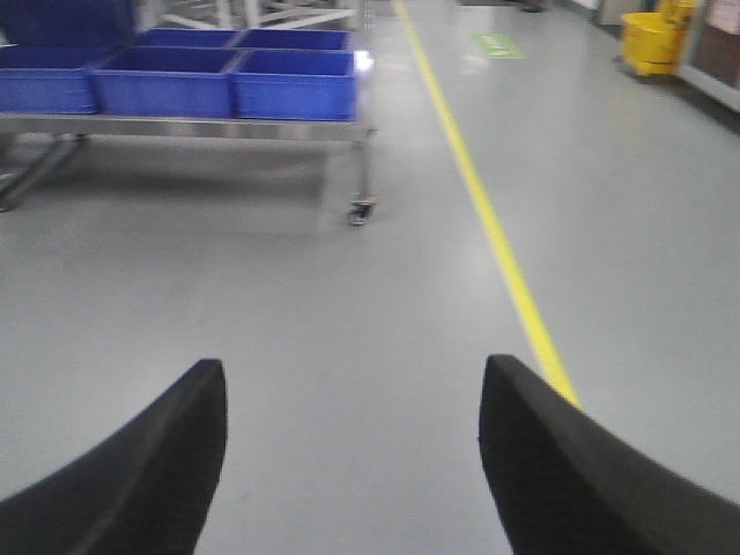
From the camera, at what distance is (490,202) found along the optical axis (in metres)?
2.278

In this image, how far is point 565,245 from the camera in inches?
79.39

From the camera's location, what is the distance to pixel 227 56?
2.176 m

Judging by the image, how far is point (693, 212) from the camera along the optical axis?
87.65 inches

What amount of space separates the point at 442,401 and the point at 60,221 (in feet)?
5.167

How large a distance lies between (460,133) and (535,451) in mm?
2887

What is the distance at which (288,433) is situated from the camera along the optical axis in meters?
1.341

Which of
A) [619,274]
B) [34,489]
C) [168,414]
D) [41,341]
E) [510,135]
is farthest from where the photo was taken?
[510,135]

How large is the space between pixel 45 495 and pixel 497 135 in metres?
2.933

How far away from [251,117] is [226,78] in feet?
0.526

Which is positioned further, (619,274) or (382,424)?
(619,274)

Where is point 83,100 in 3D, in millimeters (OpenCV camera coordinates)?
(-926, -513, 1935)

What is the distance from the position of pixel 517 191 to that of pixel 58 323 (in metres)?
1.733

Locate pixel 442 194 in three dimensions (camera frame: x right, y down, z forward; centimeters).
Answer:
(34.0, -23.5, 233.2)

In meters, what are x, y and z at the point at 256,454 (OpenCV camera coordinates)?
(-0.232, 0.457, 1.291)

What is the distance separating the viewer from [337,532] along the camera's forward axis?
3.742 ft

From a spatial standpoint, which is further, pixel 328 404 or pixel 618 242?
pixel 618 242

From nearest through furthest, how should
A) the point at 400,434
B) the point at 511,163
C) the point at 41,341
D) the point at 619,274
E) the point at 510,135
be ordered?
the point at 400,434 < the point at 41,341 < the point at 619,274 < the point at 511,163 < the point at 510,135

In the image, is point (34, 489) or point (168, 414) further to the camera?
point (168, 414)

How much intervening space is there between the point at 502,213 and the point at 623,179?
2.103ft

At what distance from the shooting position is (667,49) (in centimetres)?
344.7

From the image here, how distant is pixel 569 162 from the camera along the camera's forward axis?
102.05 inches

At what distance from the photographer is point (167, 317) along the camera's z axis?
5.528 ft
